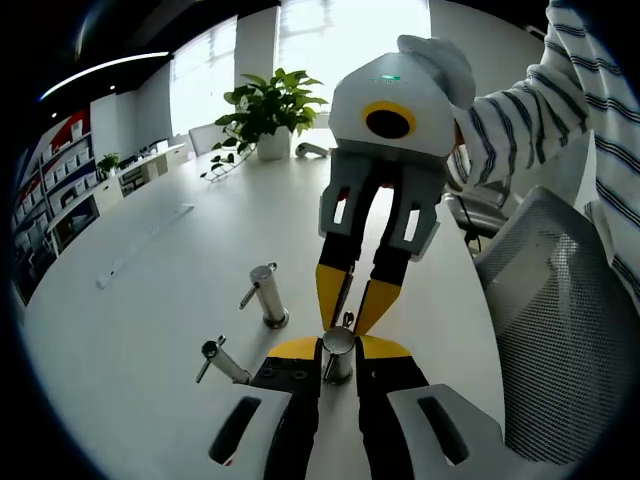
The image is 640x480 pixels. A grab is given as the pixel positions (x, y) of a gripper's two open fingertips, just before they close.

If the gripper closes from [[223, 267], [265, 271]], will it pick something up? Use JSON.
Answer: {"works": false, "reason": "misses"}

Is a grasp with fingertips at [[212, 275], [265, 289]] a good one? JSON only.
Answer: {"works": false, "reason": "finger_hits_object"}

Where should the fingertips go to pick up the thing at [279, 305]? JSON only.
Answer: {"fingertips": [[239, 295], [298, 300]]}

